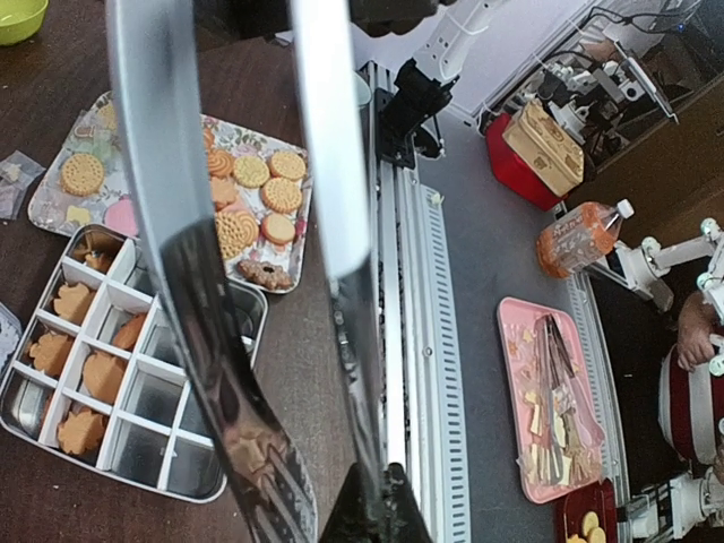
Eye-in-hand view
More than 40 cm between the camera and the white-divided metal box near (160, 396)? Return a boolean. False
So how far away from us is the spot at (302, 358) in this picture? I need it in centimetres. ~37.1 cm.
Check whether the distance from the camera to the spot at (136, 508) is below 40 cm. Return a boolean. True
